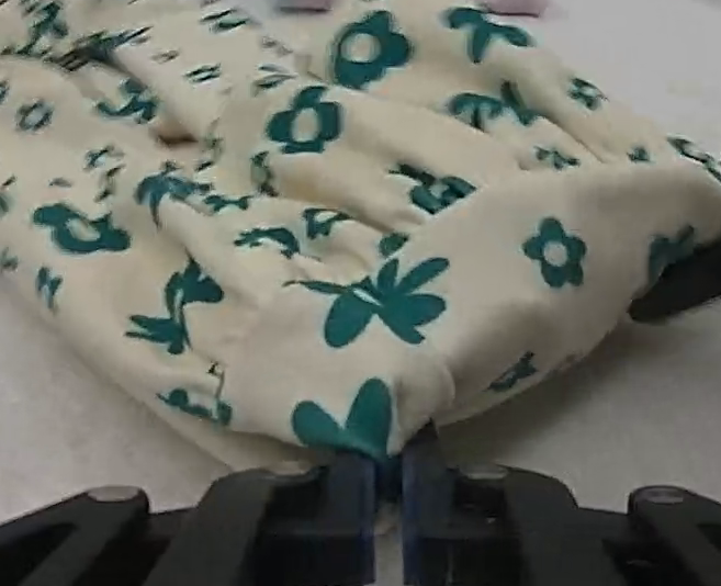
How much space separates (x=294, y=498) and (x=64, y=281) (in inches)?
5.12

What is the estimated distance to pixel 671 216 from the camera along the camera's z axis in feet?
0.64

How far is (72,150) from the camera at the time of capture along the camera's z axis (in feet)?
0.85

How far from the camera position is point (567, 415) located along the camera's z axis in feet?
0.73

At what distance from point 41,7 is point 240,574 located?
12.70 inches

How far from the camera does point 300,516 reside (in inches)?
4.18

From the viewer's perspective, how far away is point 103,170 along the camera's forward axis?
0.25 m

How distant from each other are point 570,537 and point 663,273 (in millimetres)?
137

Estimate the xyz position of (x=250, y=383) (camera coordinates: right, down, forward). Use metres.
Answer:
(-0.023, 0.019, 0.173)

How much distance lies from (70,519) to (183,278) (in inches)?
4.93

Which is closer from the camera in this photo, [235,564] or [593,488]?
[235,564]

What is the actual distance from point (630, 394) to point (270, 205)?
0.12m

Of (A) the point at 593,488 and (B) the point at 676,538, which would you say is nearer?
(B) the point at 676,538

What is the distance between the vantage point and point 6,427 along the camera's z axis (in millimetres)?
209

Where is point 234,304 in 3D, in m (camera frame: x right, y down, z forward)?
(-0.031, 0.003, 0.200)

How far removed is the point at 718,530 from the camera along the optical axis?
8.7cm

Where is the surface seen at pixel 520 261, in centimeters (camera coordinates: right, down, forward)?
(3.5, -0.7, 17.8)

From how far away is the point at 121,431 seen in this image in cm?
21.1

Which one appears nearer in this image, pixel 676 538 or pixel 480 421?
pixel 676 538

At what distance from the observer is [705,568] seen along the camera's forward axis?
0.250ft

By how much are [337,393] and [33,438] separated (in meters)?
0.10
